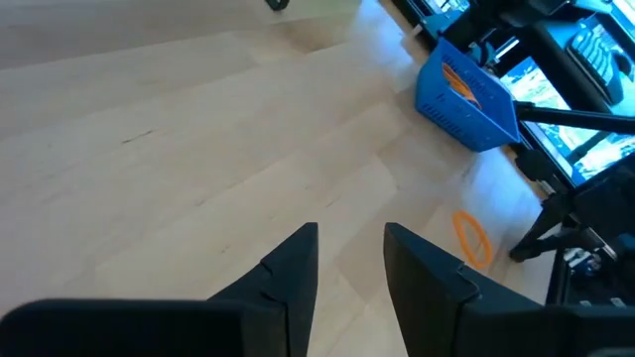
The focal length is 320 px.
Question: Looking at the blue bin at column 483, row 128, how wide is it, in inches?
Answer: approximately 6.5 in

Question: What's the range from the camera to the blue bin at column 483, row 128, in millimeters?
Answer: approximately 430 mm

